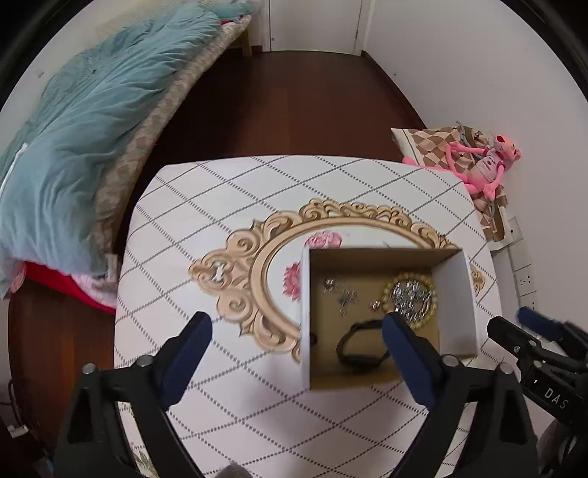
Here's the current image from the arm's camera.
The surface at <300, 78> has a depth from the camera of 125.7 cm.
Looking through the camera, the surface at <354, 71> is about 136.9 cm away.
The camera sees the surface at <256, 260> at a depth of 26.6 cm.
